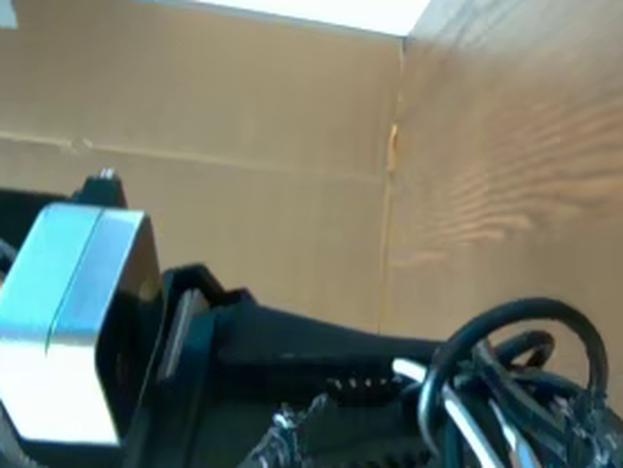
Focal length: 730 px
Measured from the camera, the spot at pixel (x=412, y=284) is 34 inches away.
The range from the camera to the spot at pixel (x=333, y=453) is 7 inches.
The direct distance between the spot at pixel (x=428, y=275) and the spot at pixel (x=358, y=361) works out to 24 inches.
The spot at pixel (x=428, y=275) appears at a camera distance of 31 inches.
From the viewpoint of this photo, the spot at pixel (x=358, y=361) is 8 inches away.
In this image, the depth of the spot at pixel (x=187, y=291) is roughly 9 inches.
